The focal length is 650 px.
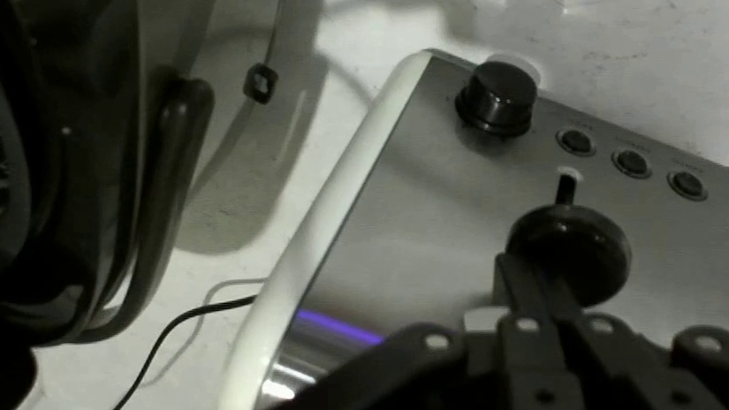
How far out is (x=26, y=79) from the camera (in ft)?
0.517

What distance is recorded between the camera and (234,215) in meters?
0.421

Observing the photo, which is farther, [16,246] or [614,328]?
[16,246]

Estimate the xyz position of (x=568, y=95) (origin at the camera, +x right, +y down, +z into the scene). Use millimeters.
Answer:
(91, -48, 285)

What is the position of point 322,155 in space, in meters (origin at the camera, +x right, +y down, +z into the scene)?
(-0.022, -0.027, 0.360)

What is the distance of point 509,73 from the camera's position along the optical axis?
0.236 m

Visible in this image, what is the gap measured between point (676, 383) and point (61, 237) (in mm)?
181

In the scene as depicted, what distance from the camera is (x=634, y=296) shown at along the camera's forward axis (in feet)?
0.641

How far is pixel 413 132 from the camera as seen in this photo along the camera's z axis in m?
0.228

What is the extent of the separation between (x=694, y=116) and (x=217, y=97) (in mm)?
195

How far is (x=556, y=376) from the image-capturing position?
0.100 metres

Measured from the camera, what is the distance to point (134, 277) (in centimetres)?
24.3

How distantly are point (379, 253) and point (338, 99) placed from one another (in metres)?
0.156

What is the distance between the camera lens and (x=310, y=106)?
1.116 feet

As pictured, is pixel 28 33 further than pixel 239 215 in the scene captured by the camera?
No

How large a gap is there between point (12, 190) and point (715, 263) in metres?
0.214

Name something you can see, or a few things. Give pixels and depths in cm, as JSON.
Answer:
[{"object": "lever", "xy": [584, 243], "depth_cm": 15.6}]

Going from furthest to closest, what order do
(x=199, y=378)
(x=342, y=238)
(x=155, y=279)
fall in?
(x=199, y=378) > (x=155, y=279) > (x=342, y=238)
